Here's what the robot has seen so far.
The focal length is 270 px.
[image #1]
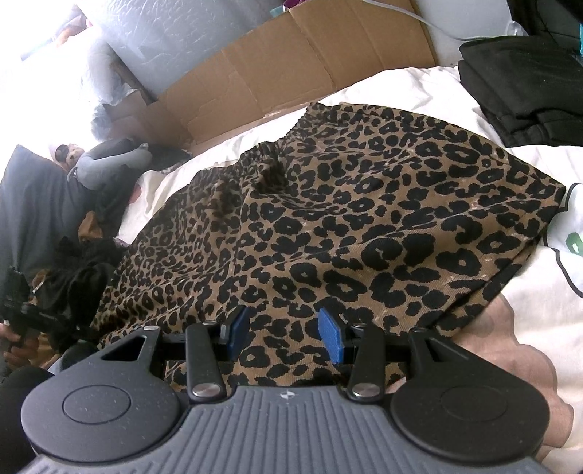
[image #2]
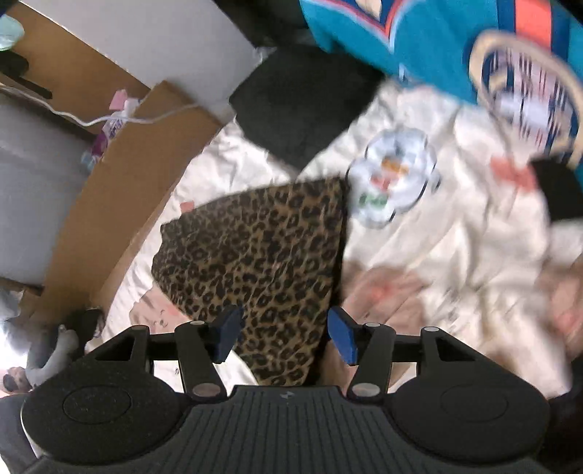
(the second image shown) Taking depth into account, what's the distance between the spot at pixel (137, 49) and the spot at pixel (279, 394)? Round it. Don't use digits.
Sixty-three centimetres.
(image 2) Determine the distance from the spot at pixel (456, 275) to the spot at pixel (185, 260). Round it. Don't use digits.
Forty-six centimetres.
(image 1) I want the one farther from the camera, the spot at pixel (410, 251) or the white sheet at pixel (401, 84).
The white sheet at pixel (401, 84).
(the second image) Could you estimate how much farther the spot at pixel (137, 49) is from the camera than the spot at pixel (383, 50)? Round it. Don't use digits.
Five centimetres.
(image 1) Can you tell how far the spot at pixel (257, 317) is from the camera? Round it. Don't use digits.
Twenty-four centimetres.
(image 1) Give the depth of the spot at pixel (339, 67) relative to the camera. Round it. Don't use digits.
Forty-seven centimetres.
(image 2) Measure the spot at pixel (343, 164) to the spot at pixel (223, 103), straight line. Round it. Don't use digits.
Thirty-six centimetres.
